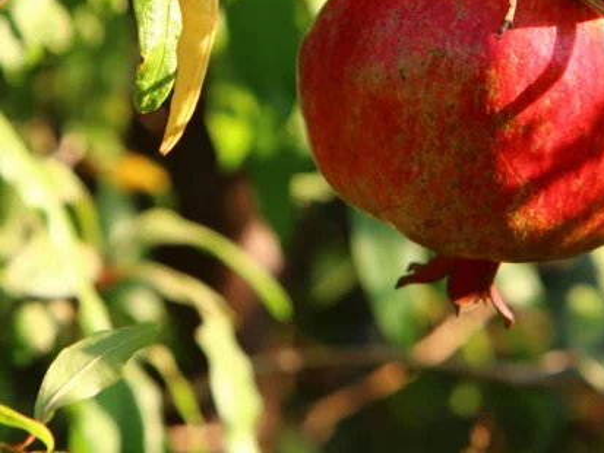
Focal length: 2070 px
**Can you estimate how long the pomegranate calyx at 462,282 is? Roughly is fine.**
I'd guess 3 cm.

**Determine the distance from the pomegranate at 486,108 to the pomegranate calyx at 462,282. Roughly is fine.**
Approximately 7 cm.

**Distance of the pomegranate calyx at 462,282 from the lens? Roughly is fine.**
Somewhere near 48 cm.

